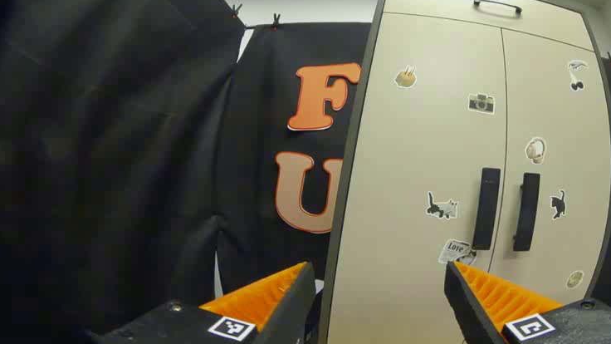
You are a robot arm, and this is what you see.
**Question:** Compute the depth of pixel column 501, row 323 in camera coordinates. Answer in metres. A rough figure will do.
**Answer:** That's 0.07 metres.

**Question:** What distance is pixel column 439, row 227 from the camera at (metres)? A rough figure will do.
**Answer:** Around 0.38 metres.

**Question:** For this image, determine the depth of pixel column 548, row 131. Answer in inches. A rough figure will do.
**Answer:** Its depth is about 11 inches.

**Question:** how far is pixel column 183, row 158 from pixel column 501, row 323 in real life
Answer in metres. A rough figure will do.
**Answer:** 0.99 metres

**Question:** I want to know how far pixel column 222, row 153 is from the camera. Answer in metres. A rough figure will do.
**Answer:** 1.05 metres.

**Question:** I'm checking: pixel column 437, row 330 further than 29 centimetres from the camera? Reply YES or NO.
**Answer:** YES.

